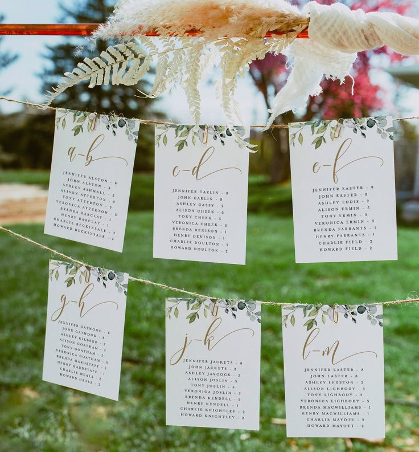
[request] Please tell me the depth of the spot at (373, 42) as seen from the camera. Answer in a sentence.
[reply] The camera is separated from the spot at (373, 42) by 0.906 m.
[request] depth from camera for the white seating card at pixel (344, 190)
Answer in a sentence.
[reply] From where the picture was taken, the white seating card at pixel (344, 190) is about 0.951 m away.
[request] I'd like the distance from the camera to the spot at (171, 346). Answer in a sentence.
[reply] The spot at (171, 346) lies at roughly 1.014 m from the camera.
